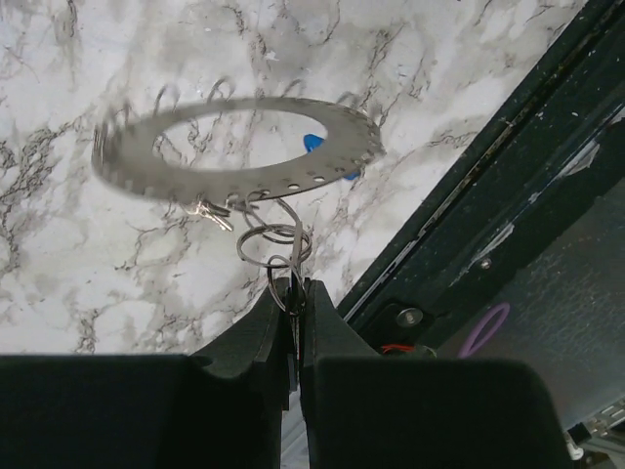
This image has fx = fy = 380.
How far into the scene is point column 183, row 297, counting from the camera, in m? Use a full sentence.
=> Point column 183, row 297 appears at a camera distance of 0.389 metres.
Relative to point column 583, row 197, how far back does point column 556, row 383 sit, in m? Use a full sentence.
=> Behind point column 583, row 197, at a greater camera distance, sits point column 556, row 383, by 0.203 metres.
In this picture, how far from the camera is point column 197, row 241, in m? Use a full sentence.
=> The distance between the lens and point column 197, row 241 is 0.350 metres.
